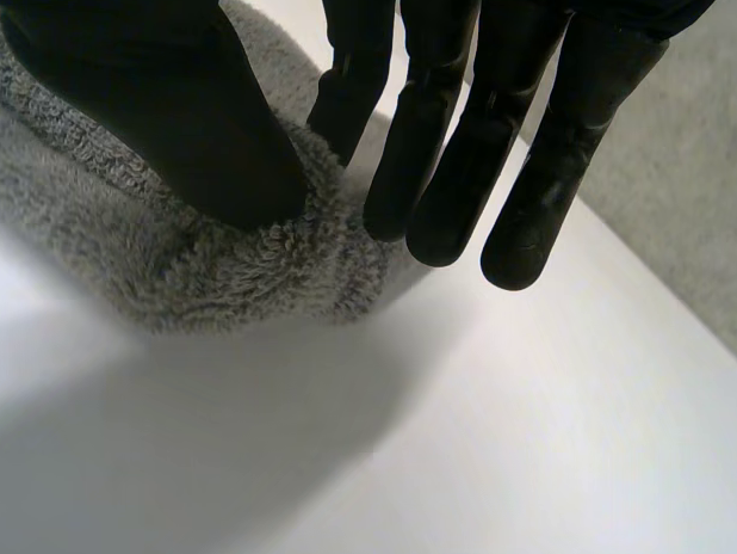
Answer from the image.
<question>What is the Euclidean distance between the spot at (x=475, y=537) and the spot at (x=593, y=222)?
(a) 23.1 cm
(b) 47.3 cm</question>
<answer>(b)</answer>
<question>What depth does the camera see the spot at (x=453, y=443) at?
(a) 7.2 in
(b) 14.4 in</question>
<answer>(a)</answer>
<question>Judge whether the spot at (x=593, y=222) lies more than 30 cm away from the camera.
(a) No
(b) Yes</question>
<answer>(b)</answer>
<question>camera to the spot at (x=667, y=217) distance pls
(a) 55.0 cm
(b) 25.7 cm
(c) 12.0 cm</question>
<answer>(a)</answer>
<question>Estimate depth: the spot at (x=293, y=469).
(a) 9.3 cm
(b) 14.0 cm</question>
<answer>(b)</answer>
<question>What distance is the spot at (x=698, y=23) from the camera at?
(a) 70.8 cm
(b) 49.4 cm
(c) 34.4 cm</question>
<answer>(b)</answer>
